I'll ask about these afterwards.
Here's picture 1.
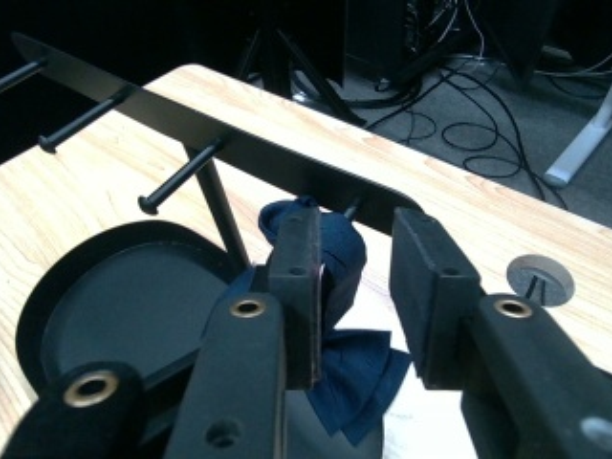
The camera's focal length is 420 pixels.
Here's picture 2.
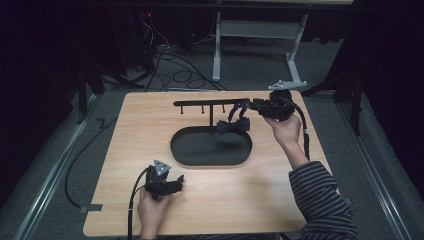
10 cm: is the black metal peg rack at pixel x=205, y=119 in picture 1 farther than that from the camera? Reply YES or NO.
YES.
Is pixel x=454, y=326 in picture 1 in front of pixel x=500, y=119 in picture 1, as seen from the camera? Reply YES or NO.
YES.
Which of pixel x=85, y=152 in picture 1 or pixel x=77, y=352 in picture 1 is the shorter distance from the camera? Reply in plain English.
Between pixel x=85, y=152 in picture 1 and pixel x=77, y=352 in picture 1, the lens is nearest to pixel x=77, y=352 in picture 1.
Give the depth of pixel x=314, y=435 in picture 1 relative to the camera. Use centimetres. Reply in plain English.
By my estimate, pixel x=314, y=435 in picture 1 is 26.2 cm from the camera.
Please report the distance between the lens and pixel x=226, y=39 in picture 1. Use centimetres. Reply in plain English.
The distance between the lens and pixel x=226, y=39 in picture 1 is 139.9 cm.
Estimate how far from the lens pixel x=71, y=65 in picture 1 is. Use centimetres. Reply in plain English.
The distance from the camera to pixel x=71, y=65 in picture 1 is 21.0 cm.
